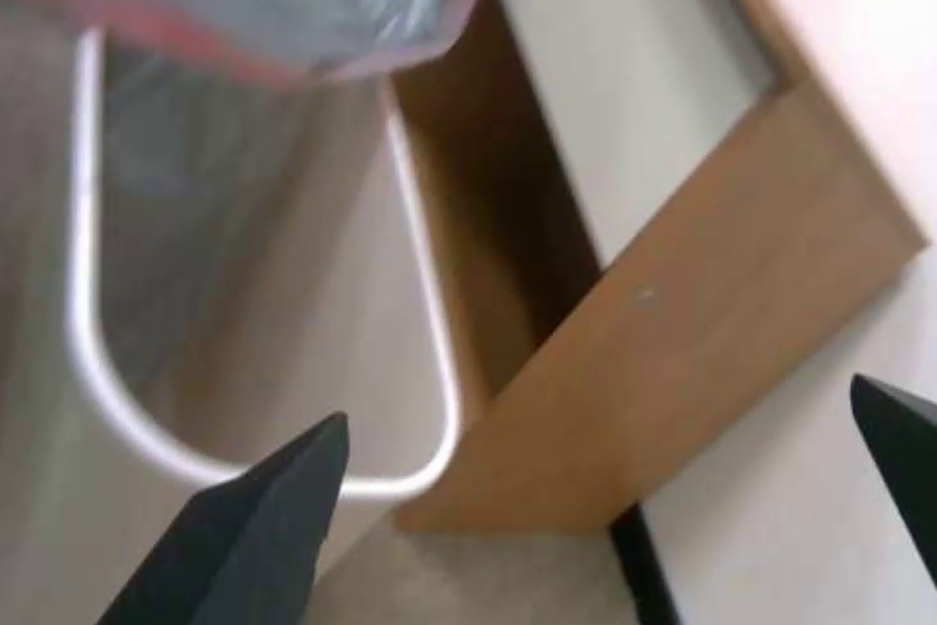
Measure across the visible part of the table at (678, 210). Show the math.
Actual span ≈ 48.1 cm
Edges: (432, 210), (904, 210)
Span in the image = 904 − 432 = 472 px
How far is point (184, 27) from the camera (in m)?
0.245
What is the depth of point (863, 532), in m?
0.611
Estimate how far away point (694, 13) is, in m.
0.407
